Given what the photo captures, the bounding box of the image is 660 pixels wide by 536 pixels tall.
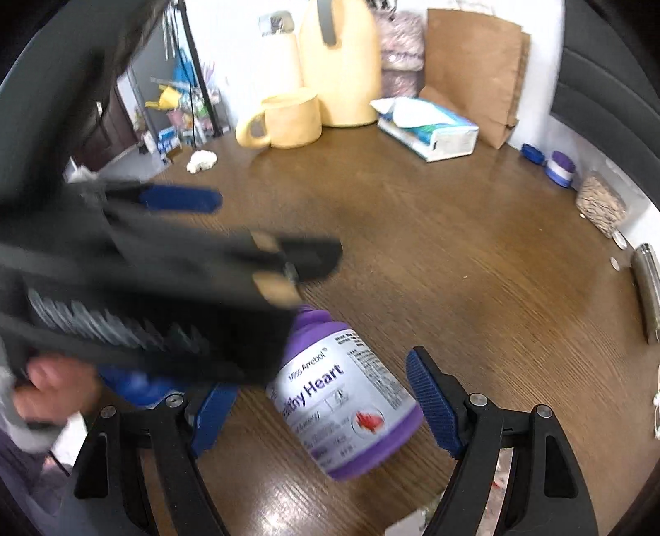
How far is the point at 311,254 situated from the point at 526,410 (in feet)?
0.66

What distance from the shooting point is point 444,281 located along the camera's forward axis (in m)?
0.21

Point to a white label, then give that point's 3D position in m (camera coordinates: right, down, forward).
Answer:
(346, 397), at (0.008, 0.056, 0.101)

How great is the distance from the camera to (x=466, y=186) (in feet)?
0.94

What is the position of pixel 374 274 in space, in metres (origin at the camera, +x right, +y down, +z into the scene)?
(0.038, 0.005, 0.215)

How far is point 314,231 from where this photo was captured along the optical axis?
250 millimetres

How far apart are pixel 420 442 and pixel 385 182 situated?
271 millimetres

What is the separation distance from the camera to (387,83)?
421 millimetres

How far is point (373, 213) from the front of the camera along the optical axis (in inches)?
10.23

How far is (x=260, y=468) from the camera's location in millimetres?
128

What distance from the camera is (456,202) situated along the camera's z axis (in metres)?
0.27

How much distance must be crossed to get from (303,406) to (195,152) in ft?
1.60

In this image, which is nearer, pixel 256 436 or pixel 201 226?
pixel 256 436

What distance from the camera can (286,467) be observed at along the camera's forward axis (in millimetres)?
129

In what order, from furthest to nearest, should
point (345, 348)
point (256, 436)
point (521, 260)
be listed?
point (521, 260), point (256, 436), point (345, 348)

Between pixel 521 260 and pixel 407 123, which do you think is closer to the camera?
pixel 521 260

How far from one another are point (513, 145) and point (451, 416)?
54.1 centimetres

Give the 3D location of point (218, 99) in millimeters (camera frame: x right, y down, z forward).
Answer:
(-735, -1136, 1317)
